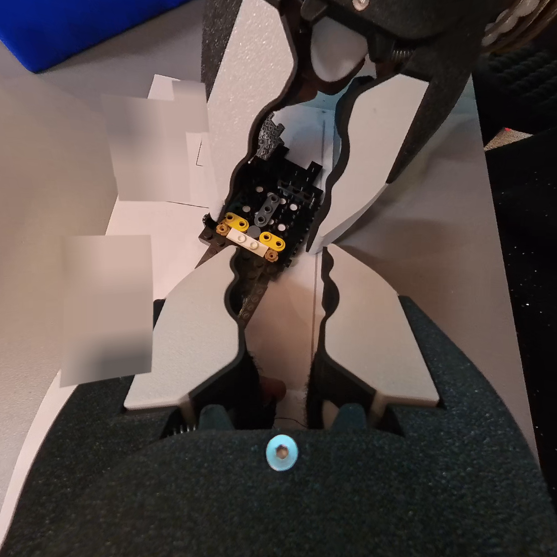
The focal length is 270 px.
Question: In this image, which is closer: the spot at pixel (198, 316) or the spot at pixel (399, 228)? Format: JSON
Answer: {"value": "spot at pixel (198, 316)"}

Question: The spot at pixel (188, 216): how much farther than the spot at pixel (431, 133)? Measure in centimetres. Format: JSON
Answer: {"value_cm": 5.0}

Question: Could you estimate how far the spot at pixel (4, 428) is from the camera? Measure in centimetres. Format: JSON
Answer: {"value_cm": 12.6}

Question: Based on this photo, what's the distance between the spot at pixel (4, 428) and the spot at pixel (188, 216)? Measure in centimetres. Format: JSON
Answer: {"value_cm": 13.0}

